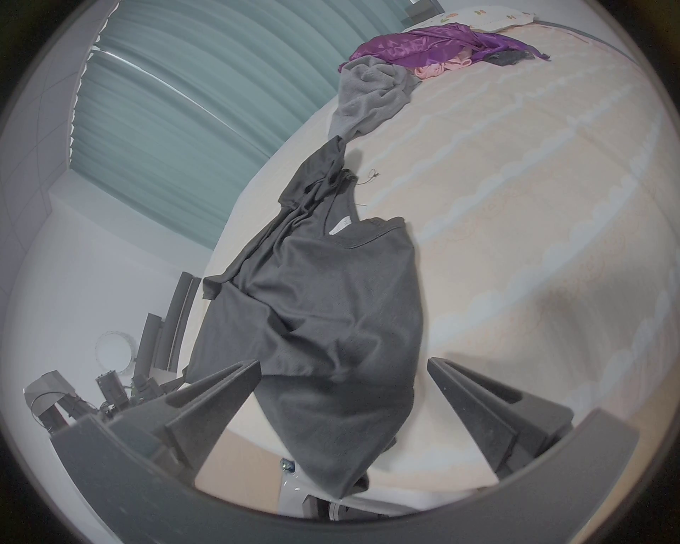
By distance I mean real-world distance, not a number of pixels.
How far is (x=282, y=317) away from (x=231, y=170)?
1847mm

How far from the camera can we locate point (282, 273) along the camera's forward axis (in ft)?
0.81

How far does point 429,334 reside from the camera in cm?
11.0

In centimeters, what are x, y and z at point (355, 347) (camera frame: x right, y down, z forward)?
(1.2, 5.7, 13.3)

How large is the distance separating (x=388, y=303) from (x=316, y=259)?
10.5 cm

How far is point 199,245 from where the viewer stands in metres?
2.18

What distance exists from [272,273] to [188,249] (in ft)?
8.62

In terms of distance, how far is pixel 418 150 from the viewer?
7.23 inches

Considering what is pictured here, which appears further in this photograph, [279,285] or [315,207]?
[315,207]

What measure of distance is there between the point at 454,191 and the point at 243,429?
0.38 m

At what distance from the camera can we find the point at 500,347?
0.08m

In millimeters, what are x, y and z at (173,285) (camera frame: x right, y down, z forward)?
(-2140, 175, 1853)

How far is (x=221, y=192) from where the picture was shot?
1.60 m

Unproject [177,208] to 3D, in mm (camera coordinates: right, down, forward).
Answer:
(-1895, -748, 1638)

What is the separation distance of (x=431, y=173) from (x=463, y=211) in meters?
0.06

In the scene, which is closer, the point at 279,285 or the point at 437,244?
the point at 437,244

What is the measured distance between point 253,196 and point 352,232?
31.10 inches

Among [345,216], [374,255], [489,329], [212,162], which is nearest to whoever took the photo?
[489,329]

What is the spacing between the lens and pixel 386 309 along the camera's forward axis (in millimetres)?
131

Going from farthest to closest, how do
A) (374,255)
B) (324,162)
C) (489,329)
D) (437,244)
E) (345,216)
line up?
1. (324,162)
2. (345,216)
3. (374,255)
4. (437,244)
5. (489,329)

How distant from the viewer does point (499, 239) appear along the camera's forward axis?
0.10 meters

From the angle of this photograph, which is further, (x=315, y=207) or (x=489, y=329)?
(x=315, y=207)

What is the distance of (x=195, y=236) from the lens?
2044 mm
